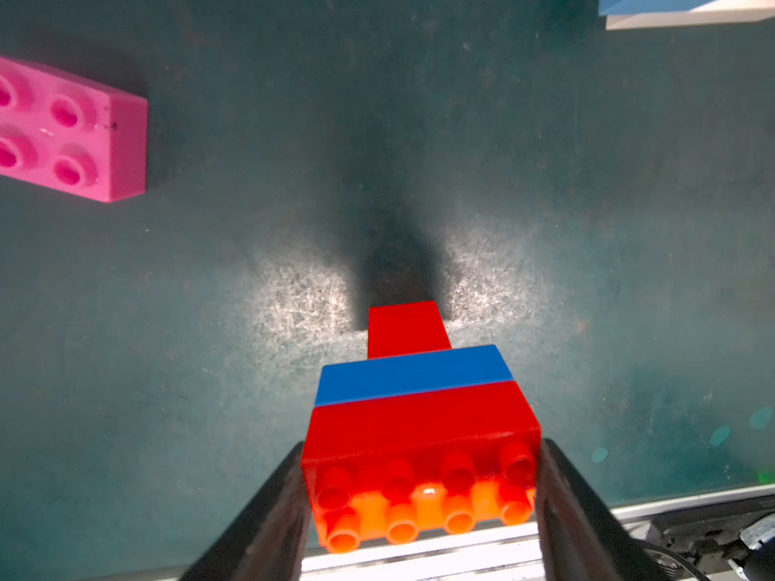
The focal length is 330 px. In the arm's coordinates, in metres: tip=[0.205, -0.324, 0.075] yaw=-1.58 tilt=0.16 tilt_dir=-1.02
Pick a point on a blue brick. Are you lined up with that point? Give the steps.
Blue brick: at (473, 366)
Where the gripper would land: (420, 467)
Error right in the image ≈ 0.018 m
Error up in the image ≈ 0.023 m
Image right, in the arm's axes = (cos(yaw), sin(yaw)) = (cos(-1.58), sin(-1.58)) = (-0.009, -1.000)
Image up, in the arm's axes = (-sin(yaw), cos(yaw)) = (1.000, -0.009)
Move = error right × image right + error up × image up = 0.018 × (-0.009, -1.000) + 0.023 × (1.000, -0.009) = (0.023, -0.018) m
Target = tip + move = (0.205, -0.324) + (0.023, -0.018) = (0.228, -0.342) m
Distance to move = √(0.023² + (-0.018)²) = 0.029 m
Lined up (within 0.02 m)? 0.029 ≥ 0.02, so no
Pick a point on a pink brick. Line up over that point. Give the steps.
Pink brick: at (63, 126)
Where the gripper would land: (420, 467)
Error right in the image ≈ -0.099 m
Error up in the image ≈ 0.087 m
Image right, in the arm's axes = (cos(yaw), sin(yaw)) = (cos(-1.58), sin(-1.58)) = (-0.009, -1.000)
Image up, in the arm's axes = (-sin(yaw), cos(yaw)) = (1.000, -0.009)
Move = error right × image right + error up × image up = -0.099 × (-0.009, -1.000) + 0.087 × (1.000, -0.009) = (0.088, 0.098) m
Target = tip + move = (0.205, -0.324) + (0.088, 0.098) = (0.293, -0.226) m
Distance to move = √(0.088² + 0.098²) = 0.132 m
Already lined up (within 0.02 m)? 0.132 ≥ 0.02, so no
